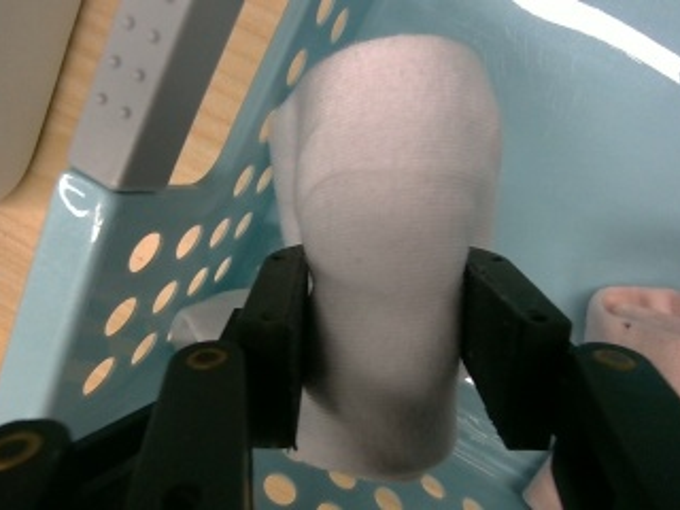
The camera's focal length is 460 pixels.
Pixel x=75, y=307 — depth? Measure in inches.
About 3.1 inches.
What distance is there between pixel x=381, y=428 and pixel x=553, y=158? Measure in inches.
About 3.8 inches.
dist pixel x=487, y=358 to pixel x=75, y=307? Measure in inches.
About 2.8 inches.
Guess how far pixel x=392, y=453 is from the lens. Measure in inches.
About 3.4 inches.
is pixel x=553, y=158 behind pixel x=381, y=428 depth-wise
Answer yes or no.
Yes.
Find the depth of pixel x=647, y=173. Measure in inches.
About 5.3 inches.
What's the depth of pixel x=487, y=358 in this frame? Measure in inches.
About 3.2 inches.
